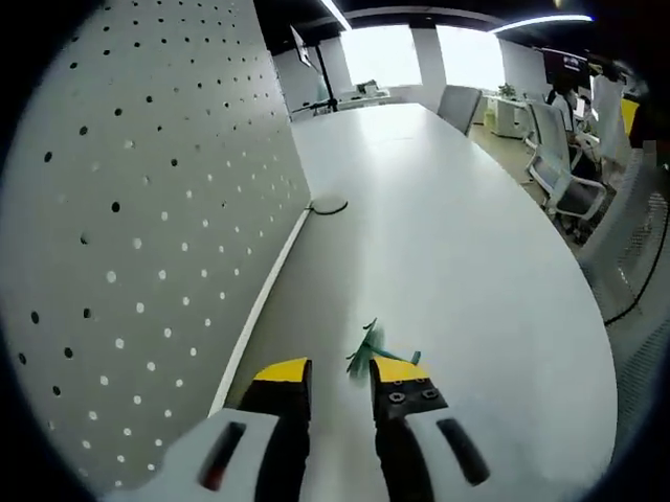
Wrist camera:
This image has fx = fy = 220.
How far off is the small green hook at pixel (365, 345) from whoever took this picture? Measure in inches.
Somewhere near 5.8 inches.
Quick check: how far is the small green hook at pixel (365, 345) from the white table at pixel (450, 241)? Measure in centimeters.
Just about 14.3 centimeters.
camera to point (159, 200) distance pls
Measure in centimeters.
Depth: 9.9 centimeters.
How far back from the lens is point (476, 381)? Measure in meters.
Looks like 0.110 meters.
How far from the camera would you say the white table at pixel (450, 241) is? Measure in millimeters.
Somewhere near 214 millimeters.
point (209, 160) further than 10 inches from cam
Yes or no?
no
